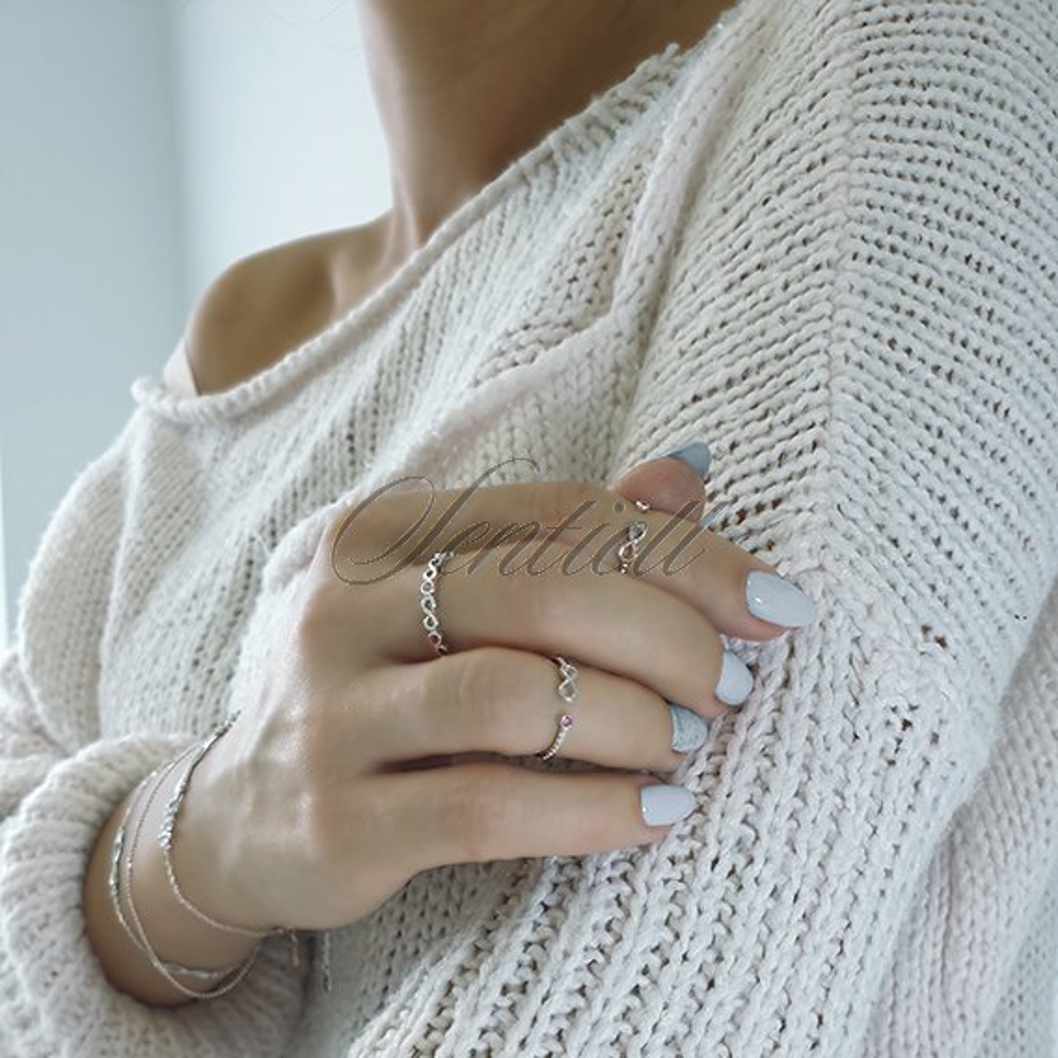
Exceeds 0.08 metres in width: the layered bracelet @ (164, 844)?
No.

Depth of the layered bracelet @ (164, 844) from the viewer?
I'd say 43.4 centimetres.

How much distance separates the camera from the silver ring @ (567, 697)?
The silver ring @ (567, 697) sits about 34.3 centimetres away.

